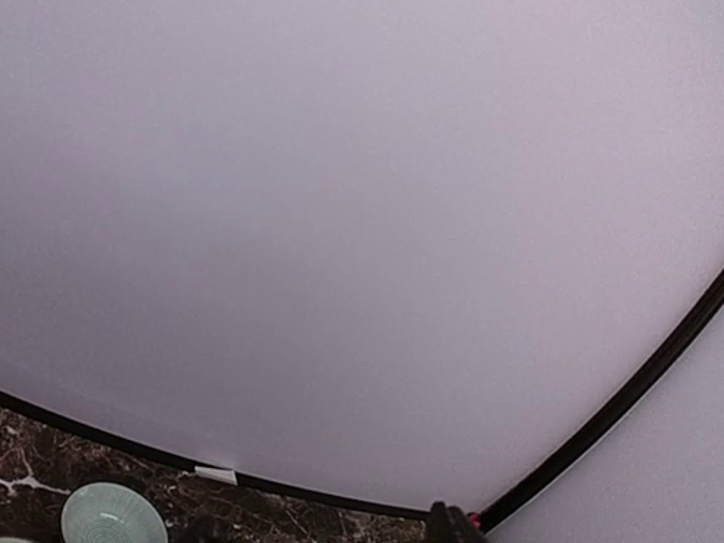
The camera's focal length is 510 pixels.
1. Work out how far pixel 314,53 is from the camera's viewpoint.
0.405 metres.
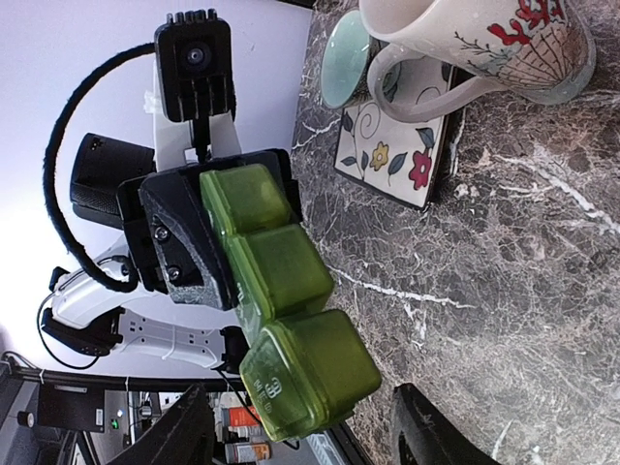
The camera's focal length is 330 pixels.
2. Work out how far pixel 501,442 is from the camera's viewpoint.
0.186 metres.
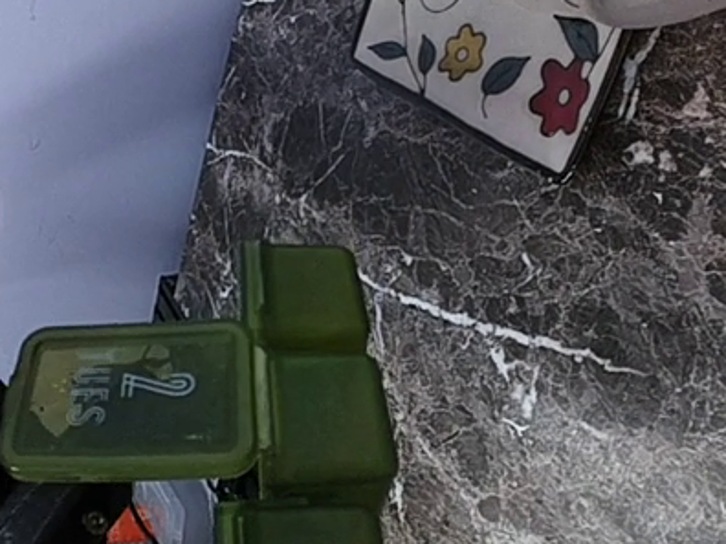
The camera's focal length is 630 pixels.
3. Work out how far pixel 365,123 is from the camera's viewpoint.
0.437 metres.
